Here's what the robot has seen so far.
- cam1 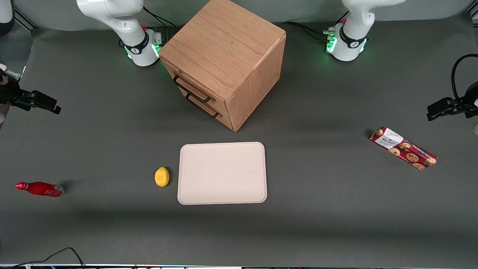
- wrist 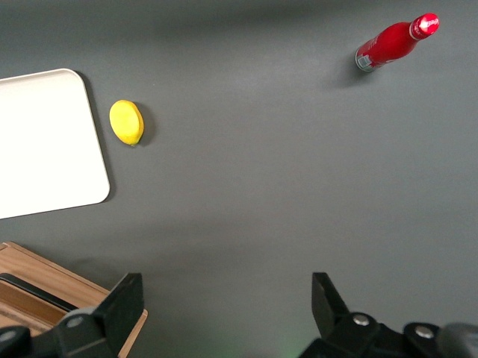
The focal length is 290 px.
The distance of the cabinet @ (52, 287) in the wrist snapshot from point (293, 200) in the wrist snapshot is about 51.3 centimetres.
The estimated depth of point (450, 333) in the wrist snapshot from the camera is 8.9 centimetres.
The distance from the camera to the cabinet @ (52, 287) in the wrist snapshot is 56.5 centimetres.
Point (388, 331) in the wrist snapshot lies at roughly 9.8 centimetres from the camera.
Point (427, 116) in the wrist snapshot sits 57.9 centimetres from the camera.
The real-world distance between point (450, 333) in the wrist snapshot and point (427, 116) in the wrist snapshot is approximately 60.6 centimetres.
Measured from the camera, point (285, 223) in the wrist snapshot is 61.4 centimetres away.
